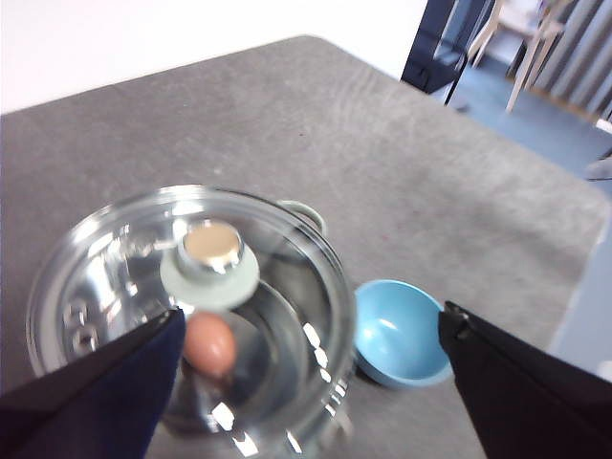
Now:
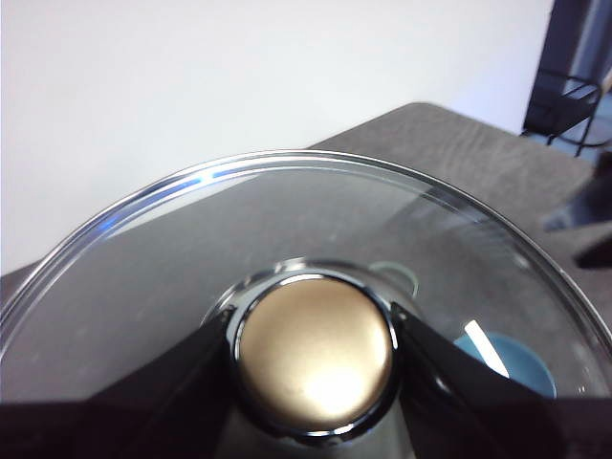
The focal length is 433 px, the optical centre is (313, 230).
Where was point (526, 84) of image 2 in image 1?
[408, 38]
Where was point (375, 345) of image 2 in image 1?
moved
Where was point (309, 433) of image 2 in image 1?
moved
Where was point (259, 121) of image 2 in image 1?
[126, 20]
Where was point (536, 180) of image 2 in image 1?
[423, 130]
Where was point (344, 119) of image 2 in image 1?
[231, 38]
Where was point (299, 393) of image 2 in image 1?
moved
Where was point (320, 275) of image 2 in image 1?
moved
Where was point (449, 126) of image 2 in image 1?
[342, 65]
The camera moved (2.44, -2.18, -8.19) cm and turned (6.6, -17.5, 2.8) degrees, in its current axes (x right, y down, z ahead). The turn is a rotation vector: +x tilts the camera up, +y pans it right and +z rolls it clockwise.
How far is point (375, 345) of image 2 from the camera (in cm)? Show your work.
In image 1: it moved, so can't triangulate
Estimated depth: about 9.8 cm
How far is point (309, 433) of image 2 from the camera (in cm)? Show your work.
In image 1: it moved, so can't triangulate
Estimated depth: about 8.8 cm
